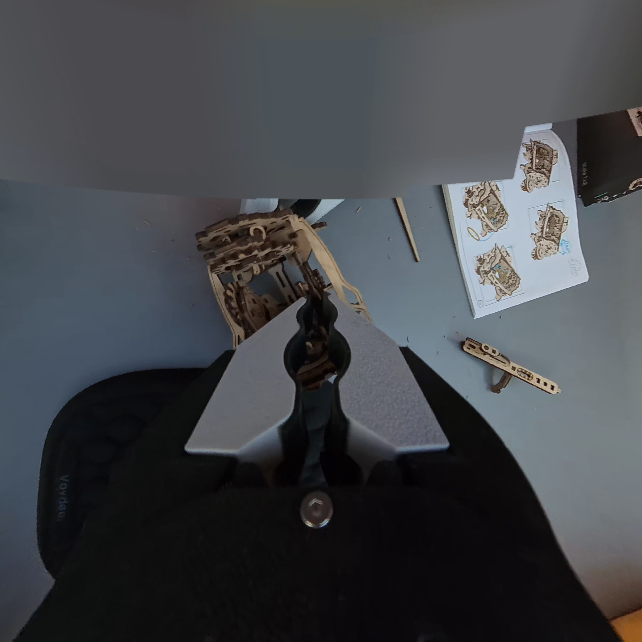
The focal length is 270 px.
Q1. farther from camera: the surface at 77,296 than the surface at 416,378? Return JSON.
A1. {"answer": true}

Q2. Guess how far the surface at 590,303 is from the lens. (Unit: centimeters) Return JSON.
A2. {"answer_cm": 26.6}

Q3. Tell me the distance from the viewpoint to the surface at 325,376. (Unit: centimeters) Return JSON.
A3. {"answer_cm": 14.4}

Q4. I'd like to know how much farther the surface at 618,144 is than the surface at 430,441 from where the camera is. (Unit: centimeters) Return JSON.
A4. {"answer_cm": 17.3}

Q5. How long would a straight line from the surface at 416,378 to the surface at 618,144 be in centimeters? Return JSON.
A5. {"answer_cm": 33.0}

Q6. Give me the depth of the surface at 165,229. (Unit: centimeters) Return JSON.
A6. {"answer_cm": 18.0}

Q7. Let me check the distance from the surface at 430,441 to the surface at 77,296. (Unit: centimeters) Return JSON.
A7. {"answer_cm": 20.9}

